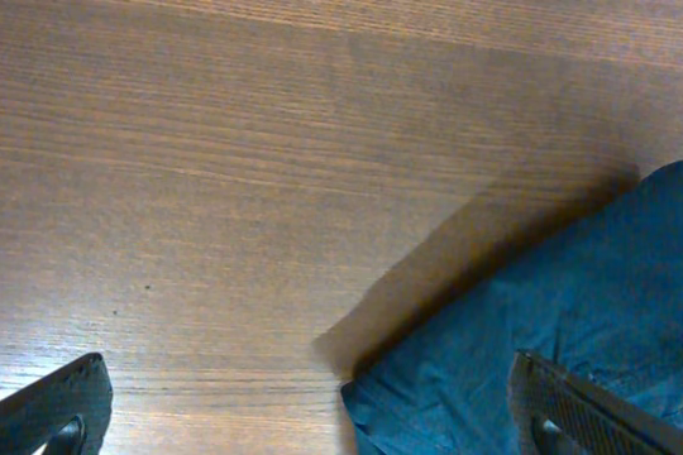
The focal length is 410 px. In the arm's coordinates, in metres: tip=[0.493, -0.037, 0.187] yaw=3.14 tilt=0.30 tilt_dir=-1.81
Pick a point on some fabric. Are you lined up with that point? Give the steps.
Fabric: pixel (602, 301)
Where the gripper would land: (291, 231)
Offset right in the image ≈ 0.191 m
Offset up in the image ≈ -0.036 m
Image right, in the arm's axes = (cos(yaw), sin(yaw)) = (cos(3.14), sin(3.14)) = (-1.000, 0.002)
Image up, in the arm's axes = (-sin(yaw), cos(yaw)) = (-0.002, -1.000)
Move = offset right · image right + offset up · image up = 0.191 · (-1.000, 0.002) + (-0.036) · (-0.002, -1.000) = (-0.191, 0.036) m
Target = tip + move = (0.493, -0.037) + (-0.191, 0.036) = (0.302, -0.001) m
Length of the move = √((-0.191)² + 0.036²) = 0.194 m
Lined up (within 0.02 m)? 0.194 ≥ 0.02, so no
